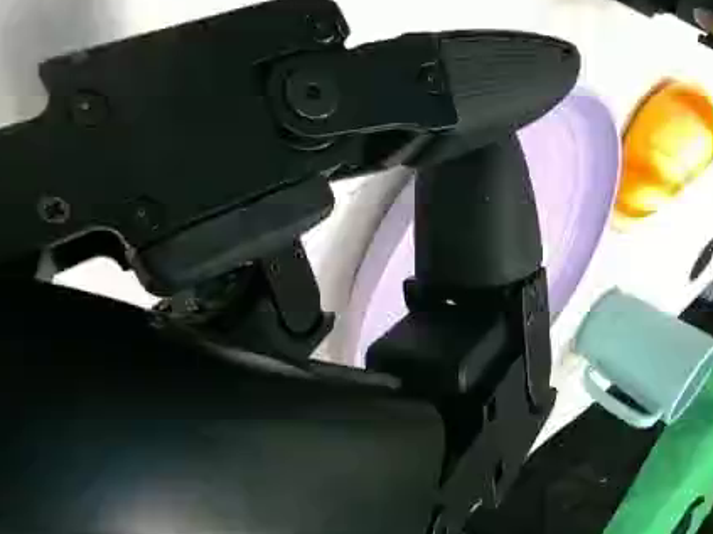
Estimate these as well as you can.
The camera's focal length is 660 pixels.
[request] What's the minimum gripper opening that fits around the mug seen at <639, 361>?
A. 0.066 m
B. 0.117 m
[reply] B
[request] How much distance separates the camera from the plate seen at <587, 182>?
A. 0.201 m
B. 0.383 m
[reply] B
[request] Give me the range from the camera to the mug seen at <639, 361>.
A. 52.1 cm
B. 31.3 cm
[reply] A
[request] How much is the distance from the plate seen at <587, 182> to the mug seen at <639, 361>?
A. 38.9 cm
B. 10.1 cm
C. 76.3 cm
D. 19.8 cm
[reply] D
